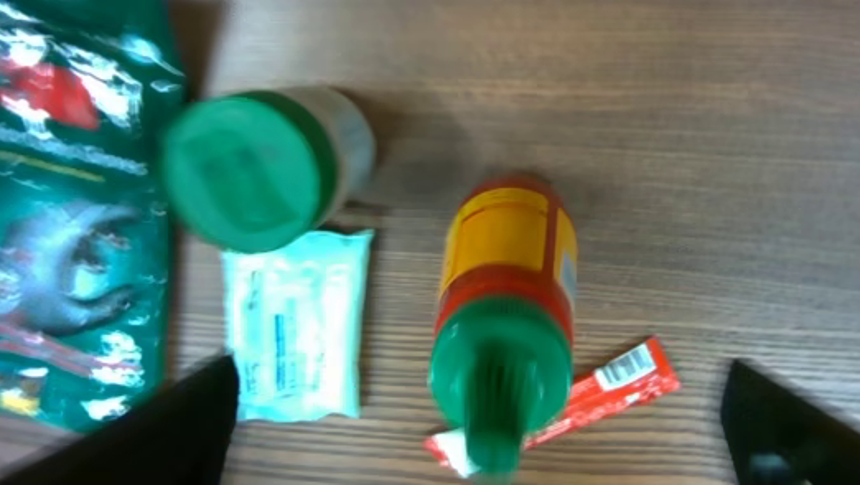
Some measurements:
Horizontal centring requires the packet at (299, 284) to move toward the right.
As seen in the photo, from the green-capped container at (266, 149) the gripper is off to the right.
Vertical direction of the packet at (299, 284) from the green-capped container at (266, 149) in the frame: down
